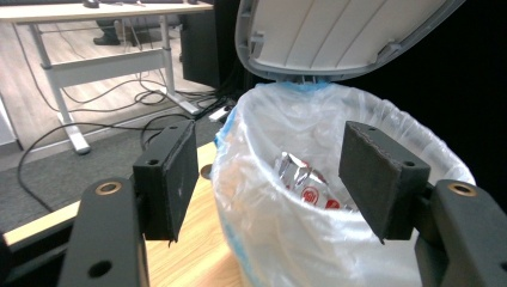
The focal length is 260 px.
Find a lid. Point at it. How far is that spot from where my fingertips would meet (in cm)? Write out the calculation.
Where the fingertips would meet: pixel (265, 132), depth ≈ 10.8 cm
Lid: pixel (328, 40), depth ≈ 27.1 cm
Forward = object depth - fingertip depth = 27.1 - 10.8 = 16.3 cm
Right of the fingertips ≈ 7.4 cm
Down from the fingertips ≈ -10.4 cm
Straight-line distance = √(forward² + right² + down²) = √(16.3² + 7.4² + (-10.4)²) = 20.7 cm
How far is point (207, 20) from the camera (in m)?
1.655
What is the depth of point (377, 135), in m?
0.096
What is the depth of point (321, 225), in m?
0.161
